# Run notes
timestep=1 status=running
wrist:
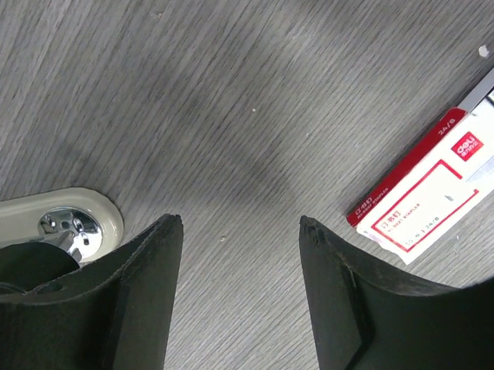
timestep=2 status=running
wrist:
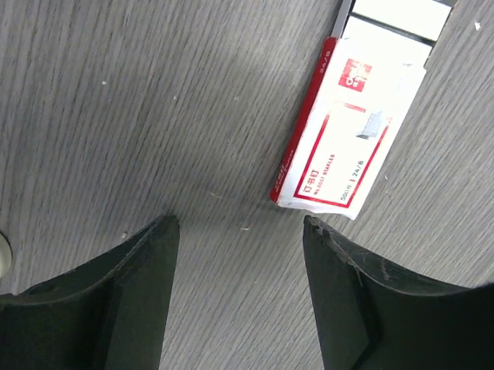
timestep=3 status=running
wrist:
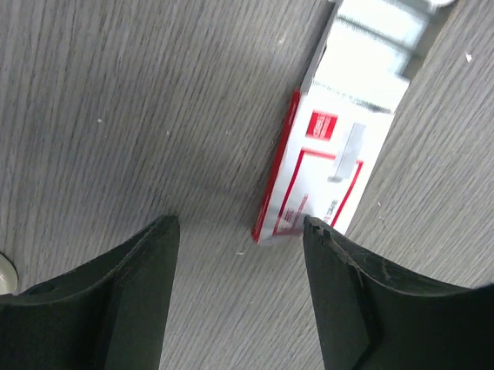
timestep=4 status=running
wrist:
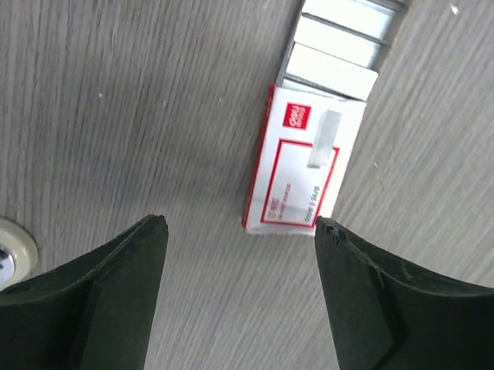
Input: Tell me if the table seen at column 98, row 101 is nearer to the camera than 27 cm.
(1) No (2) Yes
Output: 2
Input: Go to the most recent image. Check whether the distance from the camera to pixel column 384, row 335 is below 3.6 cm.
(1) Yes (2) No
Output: 2
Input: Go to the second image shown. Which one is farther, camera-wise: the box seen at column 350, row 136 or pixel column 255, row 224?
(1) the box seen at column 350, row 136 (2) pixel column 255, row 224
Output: 2
